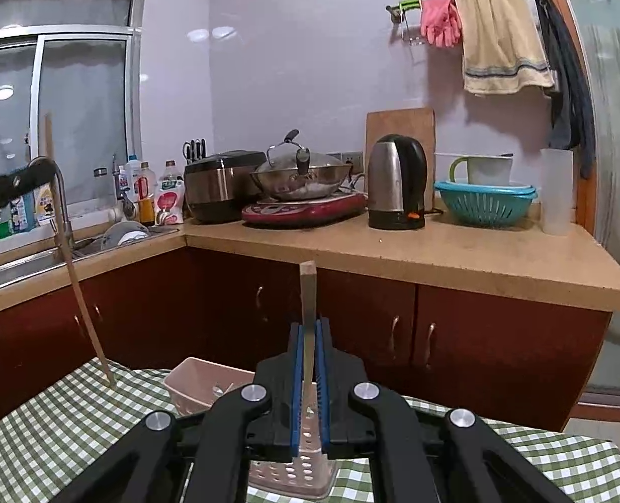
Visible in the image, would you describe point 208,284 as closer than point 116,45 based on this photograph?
Yes

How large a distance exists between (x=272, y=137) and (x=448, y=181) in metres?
0.88

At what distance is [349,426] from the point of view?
0.07m

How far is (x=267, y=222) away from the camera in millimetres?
849

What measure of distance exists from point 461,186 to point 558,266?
0.34 meters

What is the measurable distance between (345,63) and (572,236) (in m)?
0.99

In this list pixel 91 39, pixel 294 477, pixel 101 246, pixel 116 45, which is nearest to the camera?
pixel 294 477

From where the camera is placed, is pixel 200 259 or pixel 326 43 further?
pixel 326 43

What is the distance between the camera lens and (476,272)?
0.43 meters

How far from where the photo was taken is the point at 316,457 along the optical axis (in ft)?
0.82

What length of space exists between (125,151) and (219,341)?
1.13m

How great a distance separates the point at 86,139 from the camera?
3.865ft

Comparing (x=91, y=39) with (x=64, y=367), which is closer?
(x=64, y=367)

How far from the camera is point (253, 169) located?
41.28 inches

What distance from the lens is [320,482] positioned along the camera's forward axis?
0.27 meters

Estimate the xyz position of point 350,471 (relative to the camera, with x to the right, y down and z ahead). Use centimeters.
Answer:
(5.1, 27.5, 31.2)

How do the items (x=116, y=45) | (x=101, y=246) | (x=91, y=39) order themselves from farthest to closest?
(x=116, y=45)
(x=91, y=39)
(x=101, y=246)

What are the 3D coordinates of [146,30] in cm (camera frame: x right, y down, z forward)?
(-85.4, -116.2, 113.0)

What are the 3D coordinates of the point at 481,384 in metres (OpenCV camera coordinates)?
(0.324, 0.249, 0.476)

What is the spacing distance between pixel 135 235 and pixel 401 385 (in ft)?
2.96

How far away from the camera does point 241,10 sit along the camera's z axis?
125.3 centimetres

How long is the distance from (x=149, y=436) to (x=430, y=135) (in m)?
1.05

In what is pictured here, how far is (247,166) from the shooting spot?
1.03 metres
